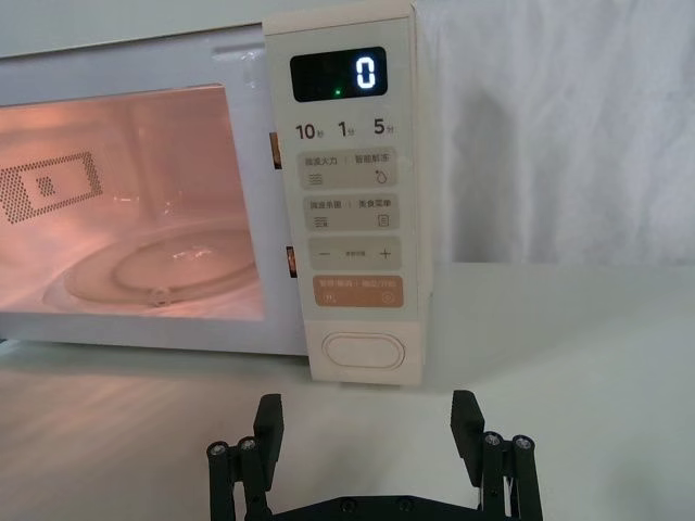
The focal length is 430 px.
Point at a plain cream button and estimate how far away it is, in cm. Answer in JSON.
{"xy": [366, 352], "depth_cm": 29.5}
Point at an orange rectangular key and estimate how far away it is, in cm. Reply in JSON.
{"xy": [358, 291], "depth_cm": 27.8}
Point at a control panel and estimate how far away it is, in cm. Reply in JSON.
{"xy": [348, 207], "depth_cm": 25.6}
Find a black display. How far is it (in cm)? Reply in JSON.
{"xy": [338, 74], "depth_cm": 22.8}
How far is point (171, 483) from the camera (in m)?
0.257
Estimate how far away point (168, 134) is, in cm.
56.7
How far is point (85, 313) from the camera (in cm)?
37.3
